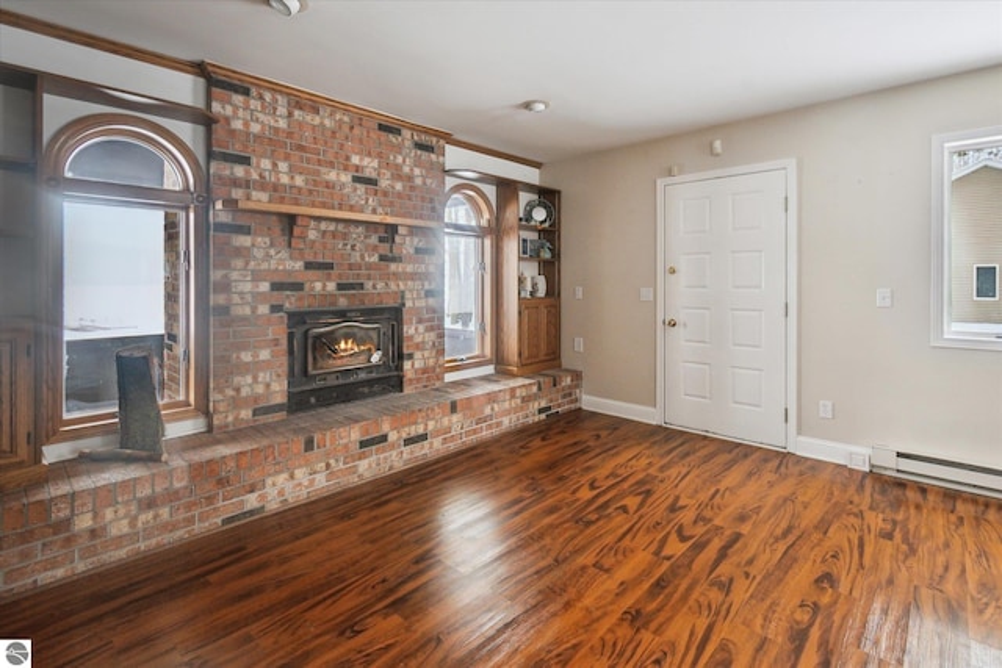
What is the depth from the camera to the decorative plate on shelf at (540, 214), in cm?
510.5
